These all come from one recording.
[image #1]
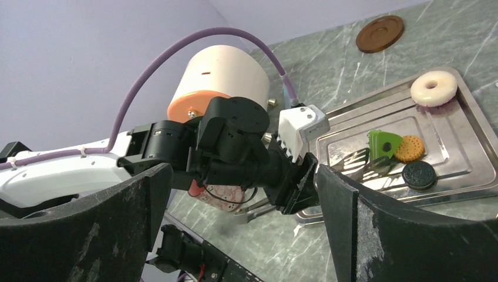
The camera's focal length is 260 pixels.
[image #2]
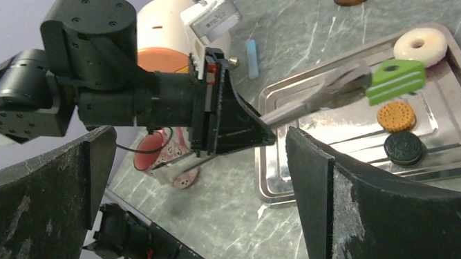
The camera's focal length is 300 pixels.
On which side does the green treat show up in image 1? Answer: Right.
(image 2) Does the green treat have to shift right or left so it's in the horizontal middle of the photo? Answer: Left.
